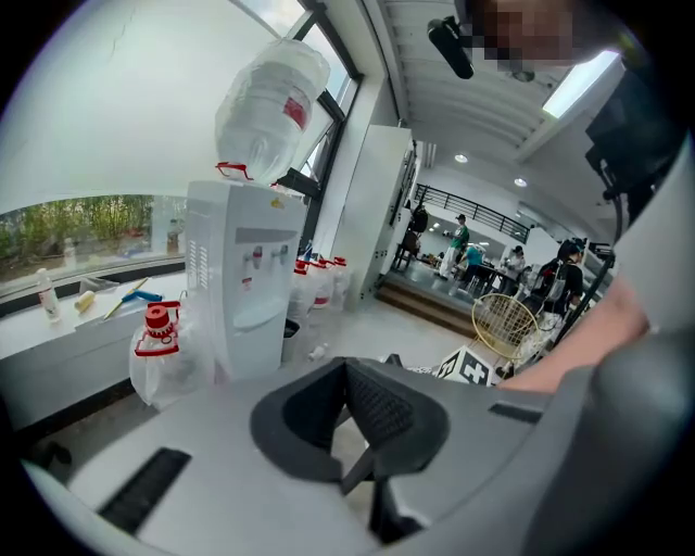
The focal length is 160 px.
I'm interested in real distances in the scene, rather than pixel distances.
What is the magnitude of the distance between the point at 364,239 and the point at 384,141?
949 mm

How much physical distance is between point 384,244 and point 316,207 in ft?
2.743

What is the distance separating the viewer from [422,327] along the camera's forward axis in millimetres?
1775

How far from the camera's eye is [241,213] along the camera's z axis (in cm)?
33.1

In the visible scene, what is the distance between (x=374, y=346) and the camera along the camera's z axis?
1243 mm

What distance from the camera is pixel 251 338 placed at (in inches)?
20.13

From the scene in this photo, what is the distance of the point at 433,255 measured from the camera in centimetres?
599.8

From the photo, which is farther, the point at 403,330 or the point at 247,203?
the point at 403,330

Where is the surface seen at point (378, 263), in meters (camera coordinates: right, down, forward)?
(0.372, -0.177, 1.848)

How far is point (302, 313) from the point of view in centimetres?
102.7

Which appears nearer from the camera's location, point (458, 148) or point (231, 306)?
point (231, 306)

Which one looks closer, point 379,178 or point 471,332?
point 379,178

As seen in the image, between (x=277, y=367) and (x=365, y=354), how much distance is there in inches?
24.48

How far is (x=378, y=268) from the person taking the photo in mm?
1981

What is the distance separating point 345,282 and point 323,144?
141.3 cm

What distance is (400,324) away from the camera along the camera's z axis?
1.706m

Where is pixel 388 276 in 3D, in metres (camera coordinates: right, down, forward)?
(0.676, -0.039, 2.571)

